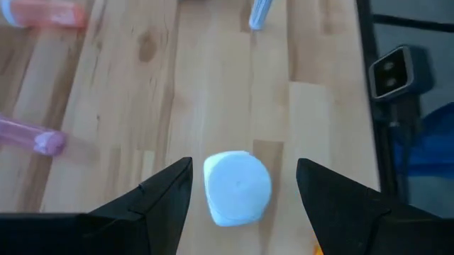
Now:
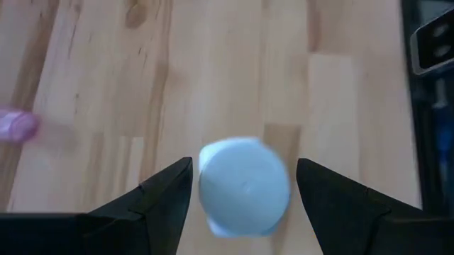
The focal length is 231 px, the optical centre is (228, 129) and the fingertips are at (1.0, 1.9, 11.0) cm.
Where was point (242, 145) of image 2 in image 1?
[238, 156]
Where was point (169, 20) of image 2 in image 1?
[175, 54]
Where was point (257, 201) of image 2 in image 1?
[246, 197]
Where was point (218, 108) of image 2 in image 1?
[215, 126]
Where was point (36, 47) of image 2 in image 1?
[65, 76]
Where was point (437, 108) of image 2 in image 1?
[392, 127]
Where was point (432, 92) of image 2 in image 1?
[388, 113]
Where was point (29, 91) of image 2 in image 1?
[58, 114]
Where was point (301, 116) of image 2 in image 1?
[283, 133]
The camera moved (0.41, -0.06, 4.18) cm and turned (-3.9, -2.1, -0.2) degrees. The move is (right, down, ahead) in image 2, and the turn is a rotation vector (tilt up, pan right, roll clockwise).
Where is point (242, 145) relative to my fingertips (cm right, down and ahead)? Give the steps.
Match in image 1: (238, 156)
Lens distortion: small
Corrected for the turn = (238, 156) rotated by (3.9, 2.1, 0.2) degrees = (246, 140)
Shift in y = 140 - 145 = -5 px, too small to triangulate
Estimated depth ≈ 9.8 cm
Right of the camera = (x - centre x) · depth / focal length = (242 - 228) · 9.8 / 231 = 0.6 cm
Down from the camera = (y - centre y) · depth / focal length = (145 - 129) · 9.8 / 231 = 0.7 cm
Offset = (right, down, depth) - fingertips = (0.6, 0.7, 9.8) - (1.0, 1.9, 11.0) = (-0.4, -1.2, -1.2) cm
Is that point where the fingertips would close? maybe
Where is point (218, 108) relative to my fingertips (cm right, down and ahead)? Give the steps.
Match in image 1: (215, 126)
Lens distortion: small
Corrected for the turn = (215, 126) rotated by (3.9, 2.1, 0.2) degrees = (223, 110)
Shift in x = 223 - 218 = 5 px, too small to triangulate
Estimated depth ≈ 19.3 cm
Right of the camera = (x - centre x) · depth / focal length = (218 - 228) · 19.3 / 231 = -0.8 cm
Down from the camera = (y - centre y) · depth / focal length = (108 - 129) · 19.3 / 231 = -1.8 cm
Offset = (right, down, depth) - fingertips = (-0.8, -1.8, 19.3) - (1.0, 1.9, 11.0) = (-1.8, -3.7, 8.3) cm
Is that point where the fingertips would close? no
